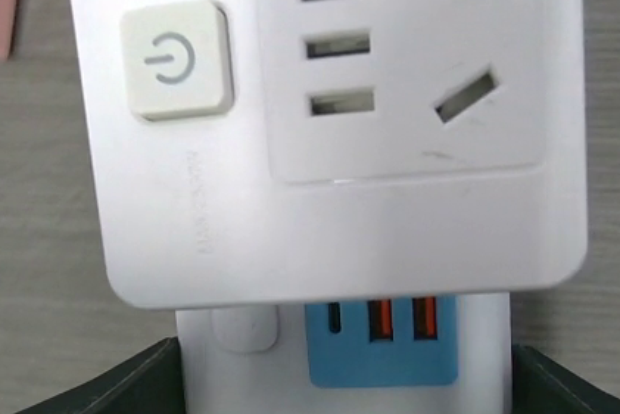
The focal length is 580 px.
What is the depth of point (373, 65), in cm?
8.7
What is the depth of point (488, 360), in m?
0.123
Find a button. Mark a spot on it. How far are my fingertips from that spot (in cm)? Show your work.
Where the fingertips would meet: pixel (349, 362), depth ≈ 14.9 cm
Button: pixel (175, 43), depth ≈ 9.1 cm
Ahead = object depth - fingertip depth = 9.1 - 14.9 = -5.8 cm
Right of the fingertips ≈ -2.6 cm
Down from the fingertips ≈ -5.8 cm
Straight-line distance = √(ahead² + right² + down²) = √((-5.8)² + (-2.6)² + (-5.8)²) = 8.6 cm
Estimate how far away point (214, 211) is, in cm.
9.7
